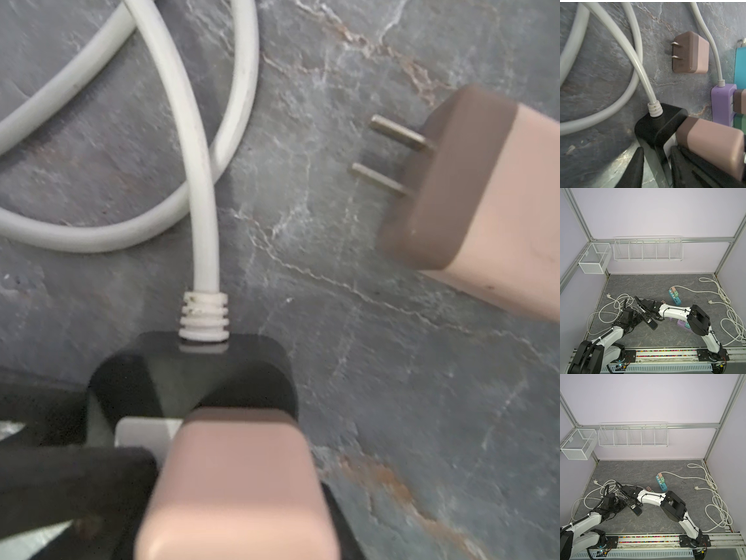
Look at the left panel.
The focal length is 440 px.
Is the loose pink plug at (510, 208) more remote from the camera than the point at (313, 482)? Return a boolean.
True
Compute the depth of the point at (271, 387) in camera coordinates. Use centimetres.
10.0 centimetres.
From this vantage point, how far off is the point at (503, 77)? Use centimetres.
13.5 centimetres.
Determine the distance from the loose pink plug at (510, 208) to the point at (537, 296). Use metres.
0.020 metres.
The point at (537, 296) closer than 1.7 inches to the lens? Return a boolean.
False
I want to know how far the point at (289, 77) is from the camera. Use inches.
5.2 inches.
